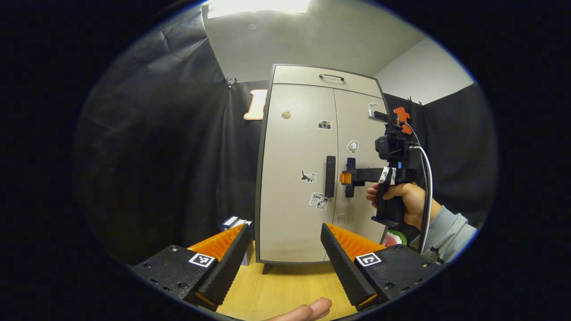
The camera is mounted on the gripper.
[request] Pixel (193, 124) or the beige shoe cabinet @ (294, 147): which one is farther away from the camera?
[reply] Pixel (193, 124) is the more distant one.
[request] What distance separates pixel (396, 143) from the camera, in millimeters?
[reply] I'd say 214 millimeters.
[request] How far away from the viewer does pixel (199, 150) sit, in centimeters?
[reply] Estimated at 69.1 centimeters.
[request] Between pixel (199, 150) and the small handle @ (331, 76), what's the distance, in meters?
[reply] Estimated: 0.789 meters.
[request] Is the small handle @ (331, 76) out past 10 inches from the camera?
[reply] Yes.
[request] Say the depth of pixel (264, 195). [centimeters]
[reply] It's 44.8 centimeters away.
